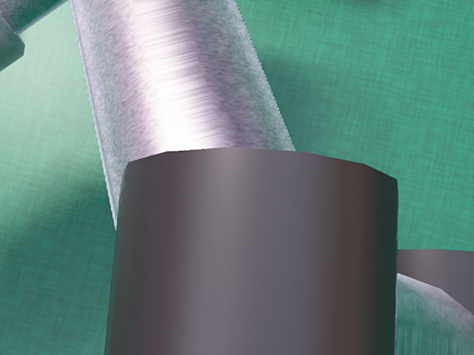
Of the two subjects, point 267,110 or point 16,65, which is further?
point 16,65

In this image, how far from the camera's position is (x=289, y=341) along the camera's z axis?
0.571 ft

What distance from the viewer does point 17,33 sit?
340mm

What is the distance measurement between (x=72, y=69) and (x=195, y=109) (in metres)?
0.29

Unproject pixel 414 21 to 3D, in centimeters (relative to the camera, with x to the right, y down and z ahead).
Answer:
(10.7, -9.5, 50.0)

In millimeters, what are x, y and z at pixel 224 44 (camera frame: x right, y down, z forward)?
(-4, -39, 242)

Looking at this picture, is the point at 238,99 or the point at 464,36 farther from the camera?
the point at 464,36

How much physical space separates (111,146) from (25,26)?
128 millimetres

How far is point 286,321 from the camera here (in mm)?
175

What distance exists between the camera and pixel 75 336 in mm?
456

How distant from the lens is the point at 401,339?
0.22 metres

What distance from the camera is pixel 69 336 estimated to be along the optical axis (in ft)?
1.49

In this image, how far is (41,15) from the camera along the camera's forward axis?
1.113ft

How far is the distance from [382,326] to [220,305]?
0.132 feet

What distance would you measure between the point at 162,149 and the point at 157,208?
0.03 meters

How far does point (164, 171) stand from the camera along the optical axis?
0.19 meters

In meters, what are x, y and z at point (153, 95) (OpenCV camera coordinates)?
(-0.023, -0.022, 0.227)

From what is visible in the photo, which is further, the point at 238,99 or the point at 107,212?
the point at 107,212

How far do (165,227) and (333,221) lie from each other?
0.123ft

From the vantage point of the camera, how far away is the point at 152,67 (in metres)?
0.23

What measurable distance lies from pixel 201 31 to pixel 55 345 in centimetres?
26.6
